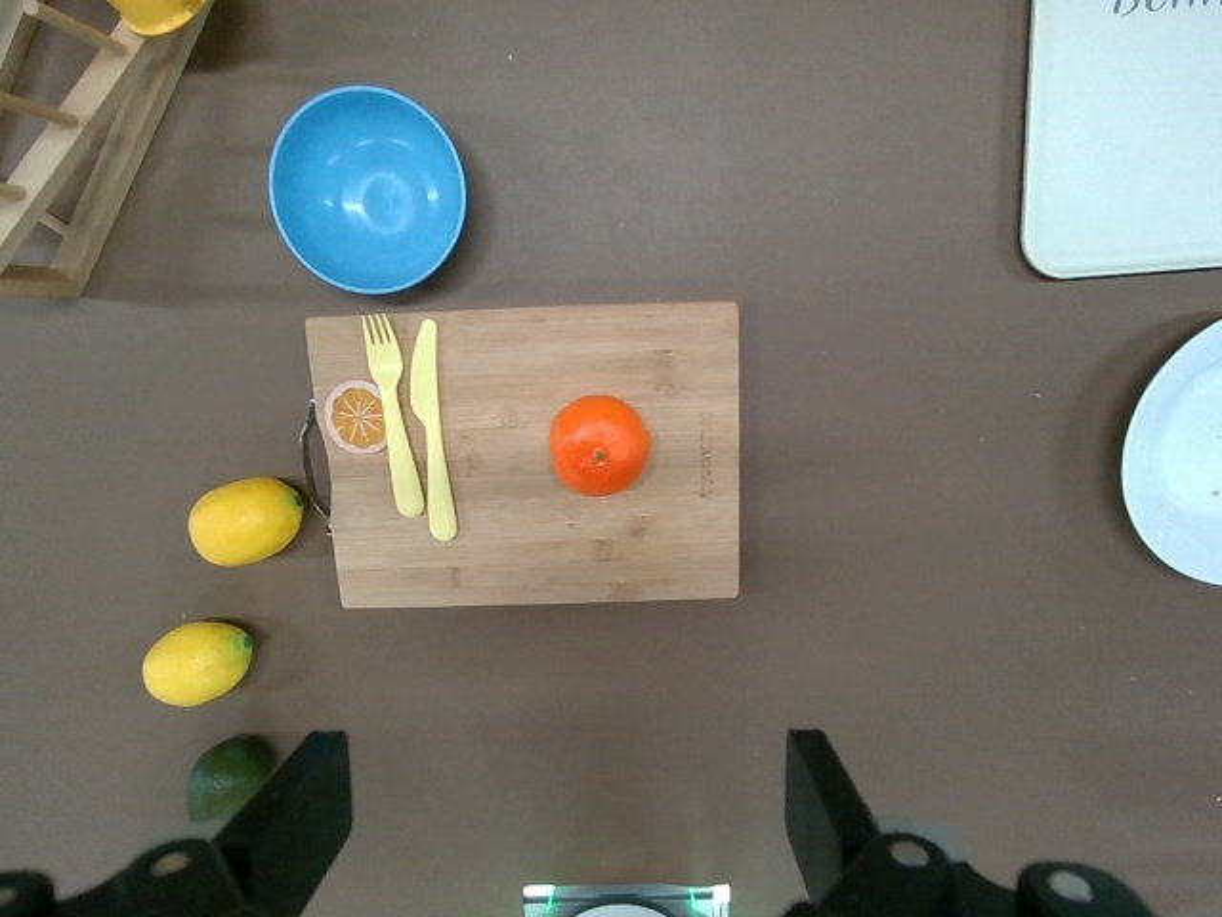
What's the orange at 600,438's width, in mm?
71mm.
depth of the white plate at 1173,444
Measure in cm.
59cm.
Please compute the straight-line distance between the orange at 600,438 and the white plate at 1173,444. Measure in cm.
46cm.
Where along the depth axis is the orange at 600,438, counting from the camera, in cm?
52cm.
